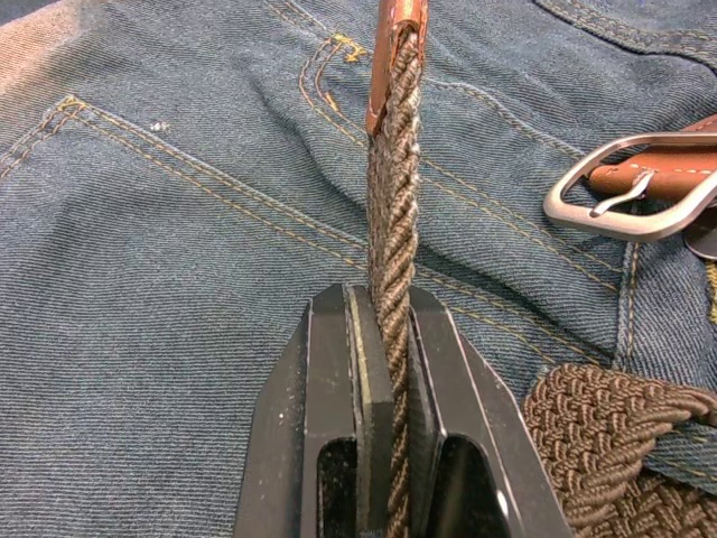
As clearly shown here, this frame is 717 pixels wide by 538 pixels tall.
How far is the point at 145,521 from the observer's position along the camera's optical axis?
0.102 m

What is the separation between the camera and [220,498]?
0.104m

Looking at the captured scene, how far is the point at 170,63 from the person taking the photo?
0.176 m

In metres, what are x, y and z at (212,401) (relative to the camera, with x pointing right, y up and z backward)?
(-0.037, -0.034, -0.114)

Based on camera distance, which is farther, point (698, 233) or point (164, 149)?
point (164, 149)

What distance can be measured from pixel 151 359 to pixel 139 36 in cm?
14.2

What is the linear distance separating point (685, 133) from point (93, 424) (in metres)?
0.176

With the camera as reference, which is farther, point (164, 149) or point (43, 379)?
point (164, 149)

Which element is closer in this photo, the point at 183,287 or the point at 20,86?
the point at 183,287

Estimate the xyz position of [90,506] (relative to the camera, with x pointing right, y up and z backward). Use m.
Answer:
(-0.064, -0.057, -0.105)

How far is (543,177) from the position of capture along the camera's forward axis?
0.433 ft

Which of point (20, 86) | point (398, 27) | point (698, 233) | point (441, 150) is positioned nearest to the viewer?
point (398, 27)

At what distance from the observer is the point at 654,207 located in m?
0.115

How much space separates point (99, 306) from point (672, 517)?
0.147m

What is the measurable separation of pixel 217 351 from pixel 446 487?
7.8cm

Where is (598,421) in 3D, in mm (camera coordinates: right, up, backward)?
(47, -30, -84)

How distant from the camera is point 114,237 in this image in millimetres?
141

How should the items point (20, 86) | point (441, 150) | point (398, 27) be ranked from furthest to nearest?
point (20, 86) > point (441, 150) > point (398, 27)

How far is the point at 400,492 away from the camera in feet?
0.215

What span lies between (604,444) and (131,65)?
0.666 ft

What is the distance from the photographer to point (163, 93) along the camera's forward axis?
0.554 ft

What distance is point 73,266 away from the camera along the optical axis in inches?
5.39

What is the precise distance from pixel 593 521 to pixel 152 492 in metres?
0.095
